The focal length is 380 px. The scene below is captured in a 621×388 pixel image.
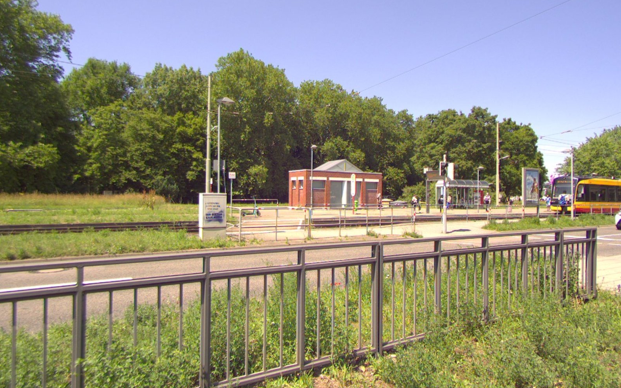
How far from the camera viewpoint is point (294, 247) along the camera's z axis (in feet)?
37.5

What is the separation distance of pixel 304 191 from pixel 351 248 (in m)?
21.5

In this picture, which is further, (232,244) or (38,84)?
(38,84)

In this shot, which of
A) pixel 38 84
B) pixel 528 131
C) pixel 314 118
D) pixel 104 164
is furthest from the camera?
pixel 528 131

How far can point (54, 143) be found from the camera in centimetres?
4080

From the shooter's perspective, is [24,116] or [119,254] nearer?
[119,254]

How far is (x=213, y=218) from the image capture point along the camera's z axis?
11361 mm

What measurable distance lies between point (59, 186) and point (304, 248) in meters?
39.4

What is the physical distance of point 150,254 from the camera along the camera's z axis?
986 centimetres

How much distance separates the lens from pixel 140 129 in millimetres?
46244

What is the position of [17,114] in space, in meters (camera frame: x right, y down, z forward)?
(-29.16, -7.56, 37.40)

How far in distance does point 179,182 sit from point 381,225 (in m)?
39.4

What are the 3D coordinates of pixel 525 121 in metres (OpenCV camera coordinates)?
(41.46, -13.35, 75.22)

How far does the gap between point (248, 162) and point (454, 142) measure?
32.8m

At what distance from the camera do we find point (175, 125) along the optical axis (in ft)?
167

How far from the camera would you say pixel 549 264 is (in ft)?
15.8

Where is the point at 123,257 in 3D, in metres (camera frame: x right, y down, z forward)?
(-4.52, 1.49, 9.20)

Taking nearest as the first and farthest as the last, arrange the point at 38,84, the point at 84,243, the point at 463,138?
the point at 84,243 < the point at 38,84 < the point at 463,138

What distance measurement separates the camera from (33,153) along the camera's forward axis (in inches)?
1437

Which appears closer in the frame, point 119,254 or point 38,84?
point 119,254

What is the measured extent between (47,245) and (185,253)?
3.18 m

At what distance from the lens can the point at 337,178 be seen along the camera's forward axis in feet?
113

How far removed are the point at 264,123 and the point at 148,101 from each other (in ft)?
58.3
